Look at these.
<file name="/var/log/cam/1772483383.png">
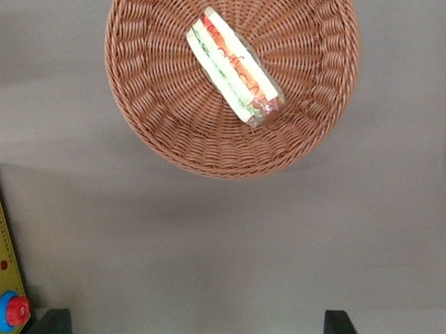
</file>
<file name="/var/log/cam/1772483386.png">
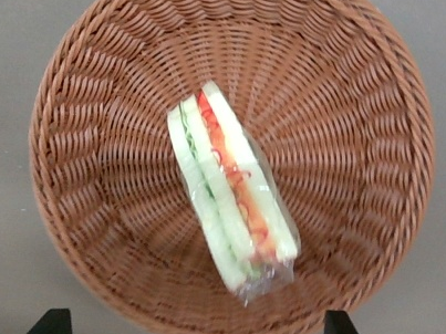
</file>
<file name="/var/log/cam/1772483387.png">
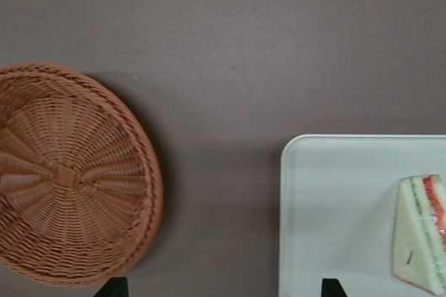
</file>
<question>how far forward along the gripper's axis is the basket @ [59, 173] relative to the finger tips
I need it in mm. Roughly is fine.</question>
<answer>about 296 mm</answer>
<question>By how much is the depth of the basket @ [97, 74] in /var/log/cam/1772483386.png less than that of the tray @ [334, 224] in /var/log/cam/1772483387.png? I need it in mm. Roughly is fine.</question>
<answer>127 mm</answer>
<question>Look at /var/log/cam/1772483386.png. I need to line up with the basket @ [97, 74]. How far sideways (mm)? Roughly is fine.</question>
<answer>left by 89 mm</answer>
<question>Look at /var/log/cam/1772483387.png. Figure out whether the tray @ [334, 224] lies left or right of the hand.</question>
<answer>right</answer>
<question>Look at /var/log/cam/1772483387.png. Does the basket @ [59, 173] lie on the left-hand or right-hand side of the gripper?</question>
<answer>left</answer>
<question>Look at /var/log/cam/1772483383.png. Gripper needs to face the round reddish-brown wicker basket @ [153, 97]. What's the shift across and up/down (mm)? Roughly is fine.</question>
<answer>left by 88 mm and up by 91 mm</answer>
